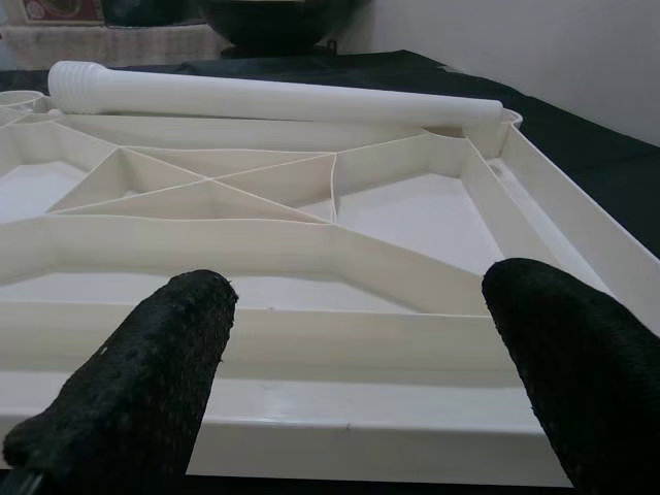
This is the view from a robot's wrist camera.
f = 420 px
<question>Please tell me the depth of the spare leg near <279, 100> as seen from the camera. (in centimeters)</question>
<answer>Somewhere near 35 cm.</answer>
<question>From the camera, how far is the spot at <485, 183> in centimeters?</question>
<answer>Roughly 31 cm.</answer>
<question>What is the distance between the camera and the spot at <61, 208> in centimeters?</question>
<answer>It's about 25 cm away.</answer>
<question>Of the spot at <400, 328> and the spot at <147, 145>, which one is farther from the camera?</question>
<answer>the spot at <147, 145></answer>
<question>the spot at <438, 274> further from lens than the spot at <439, 170>
(Y/N)</question>
<answer>N</answer>
<question>how far away is the spot at <254, 263> from the camera in this shot
(in centimeters)</question>
<answer>That's 24 cm.</answer>
<question>I'm wondering how far the spare leg near <279, 100> is from the spot at <61, 208>. (in centimeters)</question>
<answer>About 18 cm, straight-line.</answer>
<question>distance from the spot at <438, 274> to the spot at <485, 183> in centimeters?</question>
<answer>13 cm or so.</answer>
